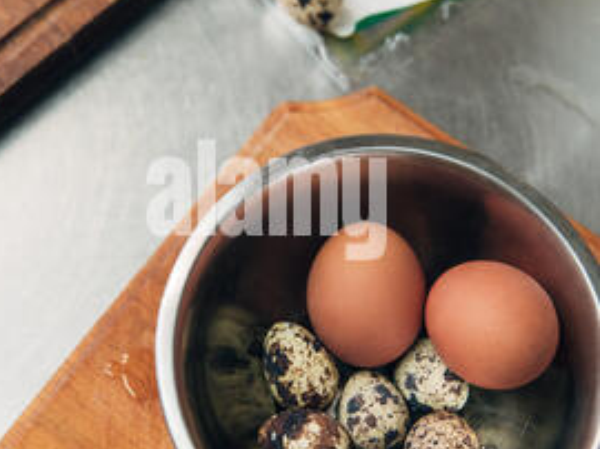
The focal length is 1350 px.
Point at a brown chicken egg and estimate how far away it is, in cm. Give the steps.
Pixel: (365, 294)
Endpoints: (365, 223), (367, 367)
Span in pixels = sqrt((367 - 365)**2 + (367 - 223)**2) = 144 px
Real span ~ 5.2 cm
Depth = focal length * real span / span in pixels = 1350 * 5.2 / 144 = 48.8 cm
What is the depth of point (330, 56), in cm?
62.4
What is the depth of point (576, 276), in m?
0.471
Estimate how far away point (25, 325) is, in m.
0.596
